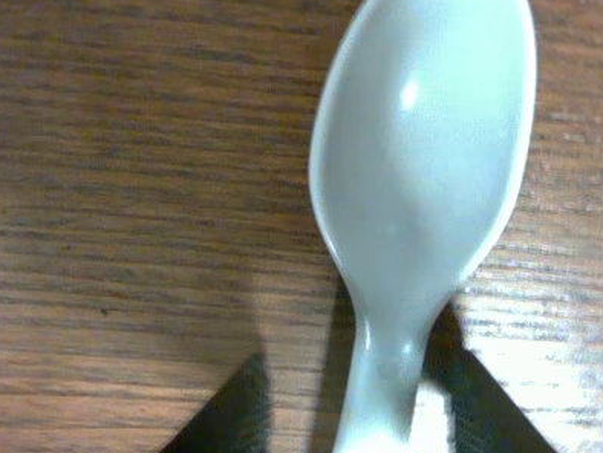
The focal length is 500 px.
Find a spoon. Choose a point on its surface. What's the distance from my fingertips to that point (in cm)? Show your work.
Where the fingertips would meet: at (345, 379), depth ≈ 9.5 cm
Spoon: at (427, 100), depth ≈ 7.2 cm
Forward = object depth − fingertip depth = 7.2 − 9.5 = -2.3 cm
Right of the fingertips ≈ 1.2 cm
Down from the fingertips ≈ -4.9 cm
Total distance = √(forward² + right² + down²) = √((-2.3)² + 1.2² + (-4.9)²) = 5.5 cm
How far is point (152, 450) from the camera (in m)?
0.10
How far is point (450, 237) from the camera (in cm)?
7.8
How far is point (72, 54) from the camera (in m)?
0.08
